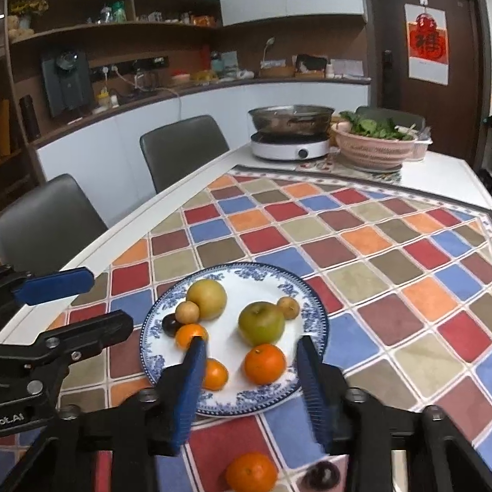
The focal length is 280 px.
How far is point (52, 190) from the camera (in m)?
0.700
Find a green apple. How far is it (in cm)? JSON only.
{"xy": [261, 322], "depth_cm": 26.7}
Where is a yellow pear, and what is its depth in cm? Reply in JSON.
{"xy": [206, 299], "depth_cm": 30.5}
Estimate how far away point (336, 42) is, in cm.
141.8
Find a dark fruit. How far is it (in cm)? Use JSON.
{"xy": [321, 475], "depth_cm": 16.5}
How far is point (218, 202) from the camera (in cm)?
58.1
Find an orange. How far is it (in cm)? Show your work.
Location: (265, 364)
Edge pixels: (244, 375), (284, 354)
Span in pixels = sqrt((284 - 244)**2 + (375 - 354)**2) = 45 px
Actual span ~ 4.2 cm
Distance from the camera = focal length * actual span / span in pixels = 280 * 4.2 / 45 = 26.1 cm
